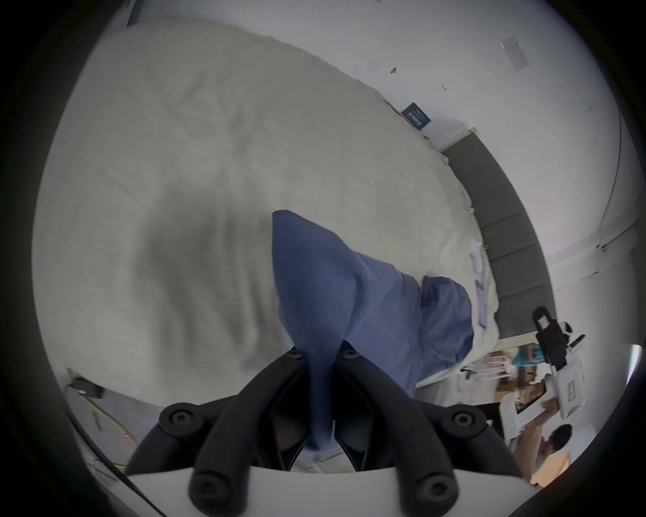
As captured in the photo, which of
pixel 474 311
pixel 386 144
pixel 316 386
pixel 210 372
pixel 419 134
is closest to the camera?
pixel 316 386

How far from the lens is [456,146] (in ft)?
2.786

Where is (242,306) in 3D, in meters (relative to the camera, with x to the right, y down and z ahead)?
(-0.069, 0.040, 0.150)

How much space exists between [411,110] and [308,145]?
1.054m

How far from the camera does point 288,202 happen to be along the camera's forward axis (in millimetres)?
206

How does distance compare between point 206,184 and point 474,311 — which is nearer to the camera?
point 206,184

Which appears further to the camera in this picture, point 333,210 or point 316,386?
point 333,210

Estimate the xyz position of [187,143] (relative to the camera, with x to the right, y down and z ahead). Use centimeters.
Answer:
(-15.0, -12.8, 14.9)

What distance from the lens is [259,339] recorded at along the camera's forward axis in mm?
150

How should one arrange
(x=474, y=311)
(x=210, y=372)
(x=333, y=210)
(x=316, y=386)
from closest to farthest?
(x=316, y=386) → (x=210, y=372) → (x=333, y=210) → (x=474, y=311)

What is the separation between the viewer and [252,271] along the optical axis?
0.163 meters

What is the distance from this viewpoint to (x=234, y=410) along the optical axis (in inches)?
1.83

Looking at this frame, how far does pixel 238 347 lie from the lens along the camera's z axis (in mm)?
138

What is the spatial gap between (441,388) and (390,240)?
38.4 centimetres

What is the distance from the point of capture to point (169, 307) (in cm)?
11.5

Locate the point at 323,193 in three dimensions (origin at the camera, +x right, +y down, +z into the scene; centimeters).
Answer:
(0.0, -8.7, 24.0)

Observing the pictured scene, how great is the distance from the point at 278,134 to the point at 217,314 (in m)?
0.239

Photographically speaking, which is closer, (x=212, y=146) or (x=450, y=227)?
(x=212, y=146)

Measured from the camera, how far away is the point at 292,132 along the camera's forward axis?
0.243 m

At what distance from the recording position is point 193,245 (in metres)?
0.139

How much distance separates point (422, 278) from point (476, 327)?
369 millimetres

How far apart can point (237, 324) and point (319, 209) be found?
0.521ft

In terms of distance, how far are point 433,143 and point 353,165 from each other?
3.780 ft
